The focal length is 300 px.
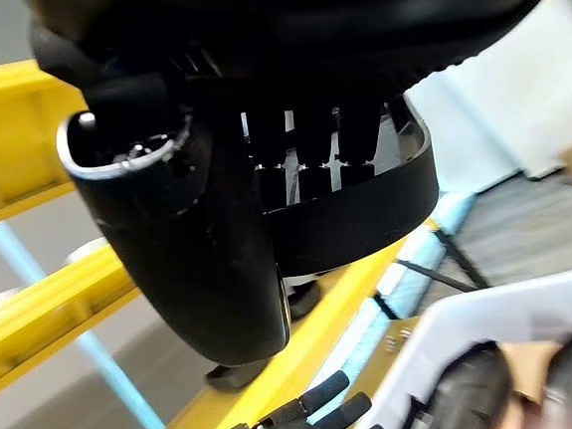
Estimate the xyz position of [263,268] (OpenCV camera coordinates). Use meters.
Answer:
(-0.006, 0.014, 0.076)

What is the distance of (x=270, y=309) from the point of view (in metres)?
0.083

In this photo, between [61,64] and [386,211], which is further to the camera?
[386,211]

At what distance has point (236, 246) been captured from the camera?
0.068 m

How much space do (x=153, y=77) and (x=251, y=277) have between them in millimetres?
48

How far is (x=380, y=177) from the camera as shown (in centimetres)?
9.4

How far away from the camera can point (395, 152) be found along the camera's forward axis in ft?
0.368

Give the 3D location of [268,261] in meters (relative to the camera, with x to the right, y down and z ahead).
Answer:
(-0.005, 0.012, 0.078)

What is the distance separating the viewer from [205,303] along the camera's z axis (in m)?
0.074

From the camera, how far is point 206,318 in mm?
78

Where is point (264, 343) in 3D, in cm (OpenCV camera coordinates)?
(-0.7, 3.9, 8.9)

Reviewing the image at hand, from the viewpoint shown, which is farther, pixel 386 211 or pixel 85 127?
pixel 386 211

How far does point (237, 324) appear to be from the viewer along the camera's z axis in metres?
0.081

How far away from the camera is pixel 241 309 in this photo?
78mm

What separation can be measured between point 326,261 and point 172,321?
0.048 m

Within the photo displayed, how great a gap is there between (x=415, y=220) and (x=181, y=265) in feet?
0.298

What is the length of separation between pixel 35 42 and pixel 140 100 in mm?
20

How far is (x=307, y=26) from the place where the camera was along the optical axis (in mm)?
49

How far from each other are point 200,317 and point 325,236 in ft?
0.140

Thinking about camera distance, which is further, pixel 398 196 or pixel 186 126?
pixel 398 196
